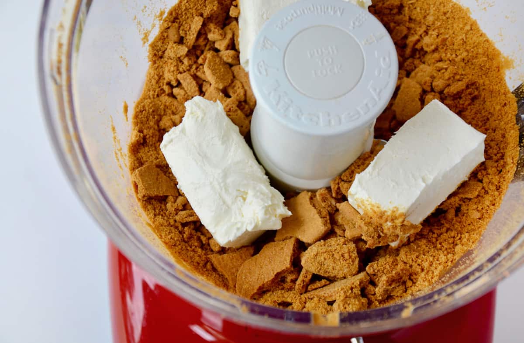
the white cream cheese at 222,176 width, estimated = 3.3 centimeters
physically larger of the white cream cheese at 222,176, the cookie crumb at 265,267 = the white cream cheese
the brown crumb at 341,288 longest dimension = 2.6 centimeters
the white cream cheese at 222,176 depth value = 34.0 centimeters
